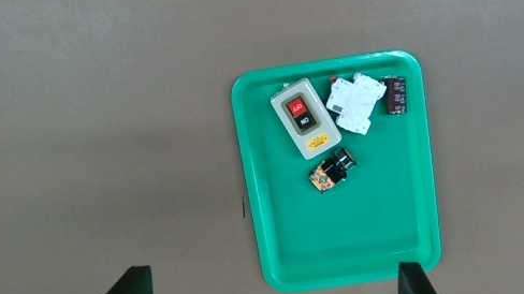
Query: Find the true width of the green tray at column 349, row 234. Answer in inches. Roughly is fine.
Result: 10 inches
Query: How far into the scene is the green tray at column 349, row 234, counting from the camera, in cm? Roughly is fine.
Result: 62 centimeters
